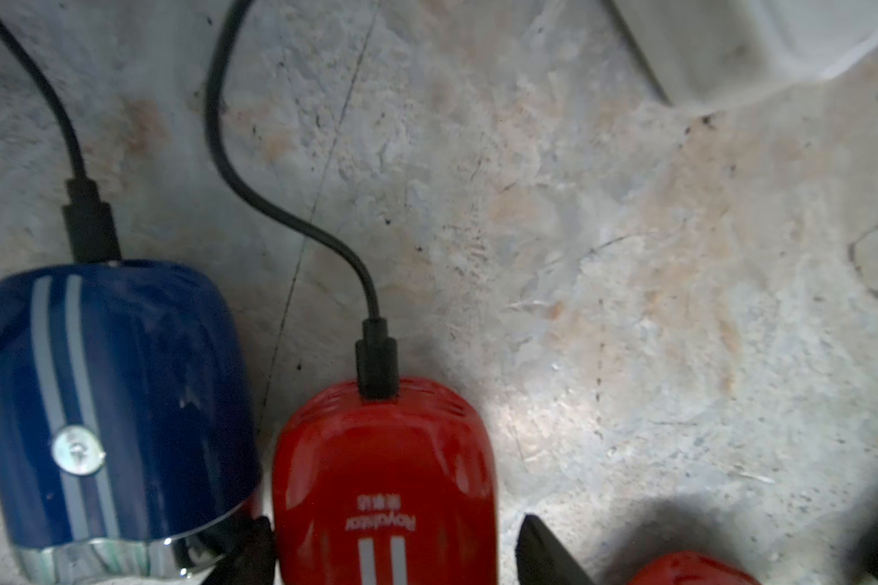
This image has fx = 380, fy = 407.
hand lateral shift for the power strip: 6 centimeters right.
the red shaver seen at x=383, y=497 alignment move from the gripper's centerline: 0 centimeters left, 2 centimeters up.
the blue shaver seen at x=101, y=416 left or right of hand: Left.
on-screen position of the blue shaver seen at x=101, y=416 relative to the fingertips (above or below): Above.
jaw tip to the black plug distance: 4 centimeters.
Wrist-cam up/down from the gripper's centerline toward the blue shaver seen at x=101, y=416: Up.
